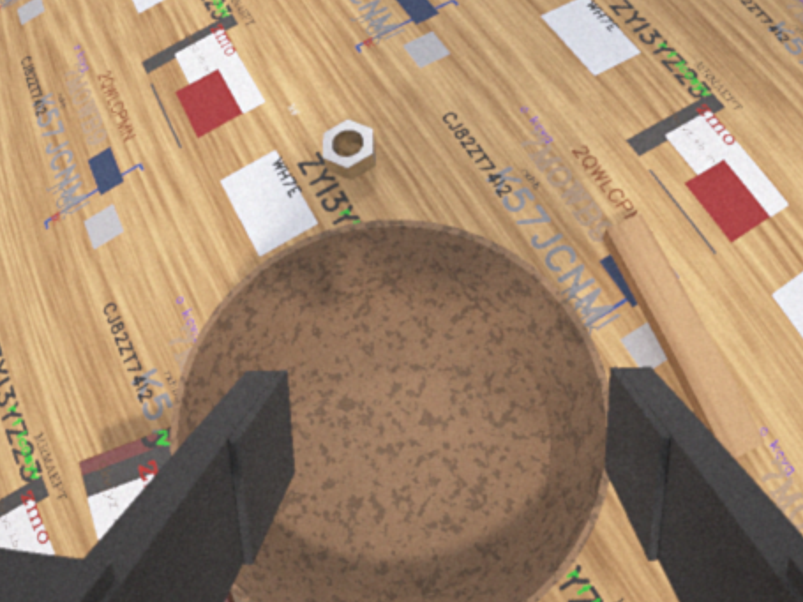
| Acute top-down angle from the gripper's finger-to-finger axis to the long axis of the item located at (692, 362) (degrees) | 67° |
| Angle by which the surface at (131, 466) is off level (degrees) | 0° |
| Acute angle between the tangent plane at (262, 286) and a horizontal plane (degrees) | 73° |
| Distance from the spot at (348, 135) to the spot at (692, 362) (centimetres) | 16 centimetres |
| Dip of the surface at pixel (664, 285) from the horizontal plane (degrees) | 0° |
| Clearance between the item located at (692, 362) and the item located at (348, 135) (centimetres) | 9 centimetres |
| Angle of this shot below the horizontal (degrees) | 69° |
